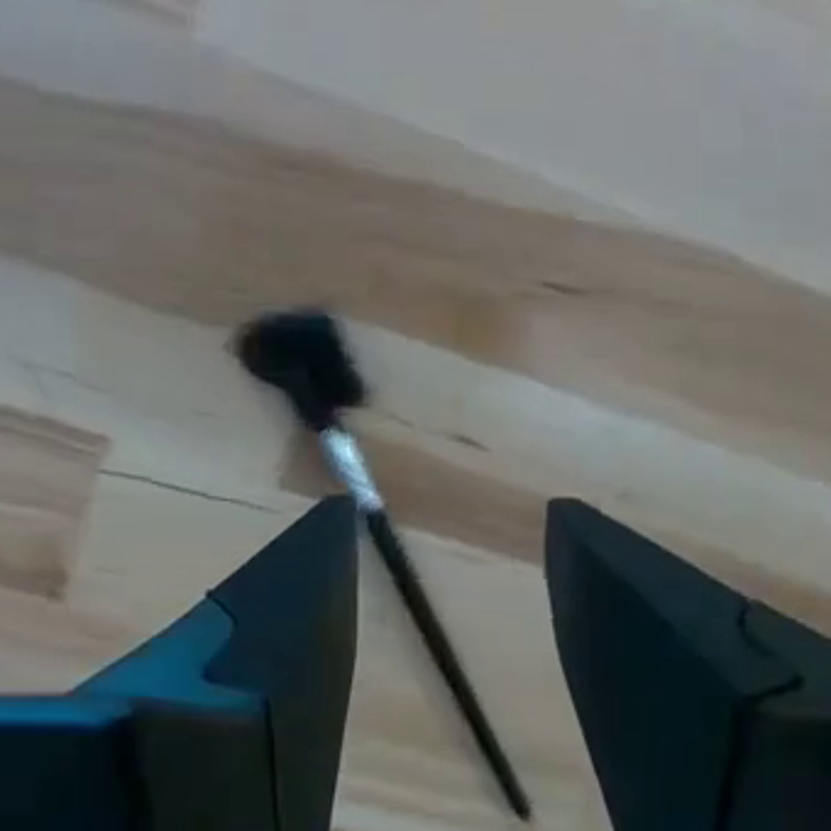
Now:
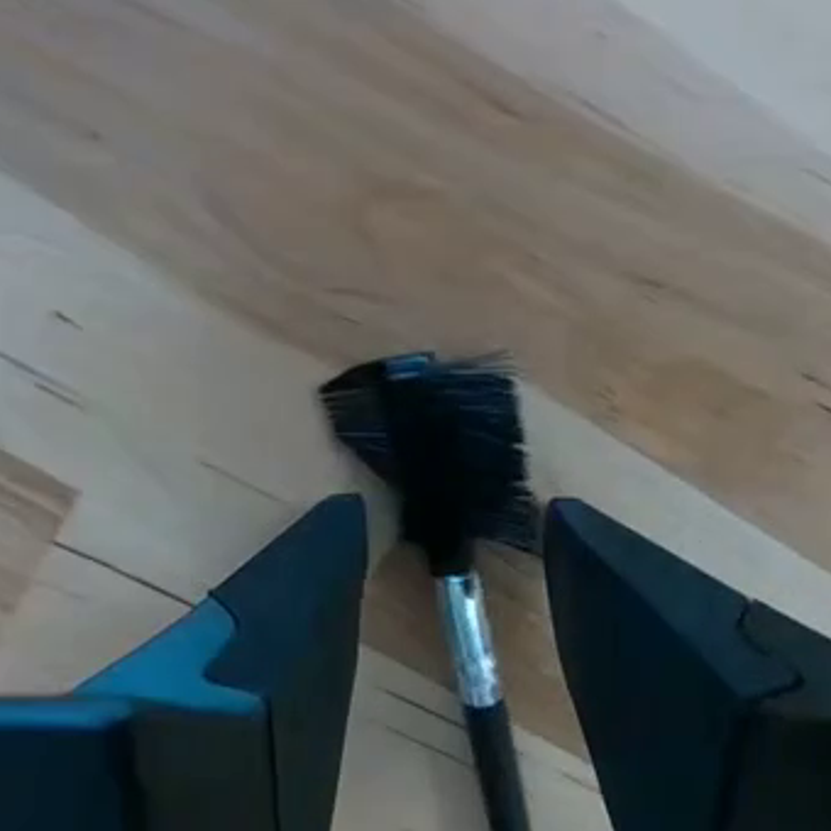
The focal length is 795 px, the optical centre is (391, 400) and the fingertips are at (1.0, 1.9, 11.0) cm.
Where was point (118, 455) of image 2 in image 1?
[127, 411]
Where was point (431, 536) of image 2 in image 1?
[315, 417]
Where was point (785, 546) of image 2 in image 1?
[540, 383]
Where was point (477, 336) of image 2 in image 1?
[311, 295]
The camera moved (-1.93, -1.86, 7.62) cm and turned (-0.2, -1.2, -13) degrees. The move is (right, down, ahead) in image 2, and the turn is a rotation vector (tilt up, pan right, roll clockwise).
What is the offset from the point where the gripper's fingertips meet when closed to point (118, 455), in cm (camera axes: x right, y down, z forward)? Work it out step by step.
Same point in image 1: (127, 411)
Lens distortion: small
Corrected for the turn = (127, 411) rotated by (0.2, 1.2, 13) degrees = (150, 351)
Parallax in y = 351 - 455 = -104 px
Pixels from centre = 351 - 400 = -49 px
Depth = (focal length * move down - pixels from centre * move ahead) / parallax = (795 * (-1.86) - (-49) * 7.62) / (-104) = (-1478.7 - (-373.38)) / (-104) = -1105.32 / (-104) = 10.6 cm
Right of the camera = (x - centre x) * depth / focal length = (118 - 391) * 10.6 / 795 = -3.6 cm
Down from the camera = (y - centre y) * depth / focal length = (455 - 400) * 10.6 / 795 = 0.7 cm
Offset = (right, down, depth) - fingertips = (-3.6, 0.7, 10.6) - (1.0, 1.9, 11.0) = (-4.6, -1.2, -0.4) cm
Between the fingers? maybe
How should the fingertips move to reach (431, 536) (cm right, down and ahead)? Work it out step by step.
Same point in image 1: (315, 417)
Lens distortion: small
Corrected for the turn = (315, 417) rotated by (0.2, 1.2, 13) degrees = (330, 399)
Parallax in y = 399 - 536 = -137 px
Pixels from centre = 399 - 400 = -1 px
Depth = (focal length * move down - pixels from centre * move ahead) / parallax = (795 * (-1.86) - (-1) * 7.62) / (-137) = (-1478.7 - (-7.62)) / (-137) = -1471.08 / (-137) = 10.7 cm
Right of the camera = (x - centre x) * depth / focal length = (431 - 391) * 10.7 / 795 = 0.5 cm
Down from the camera = (y - centre y) * depth / focal length = (536 - 400) * 10.7 / 795 = 1.8 cm
Offset = (right, down, depth) - fingertips = (0.5, 1.8, 10.7) - (1.0, 1.9, 11.0) = (-0.5, -0.1, -0.3) cm
Between the fingers? yes
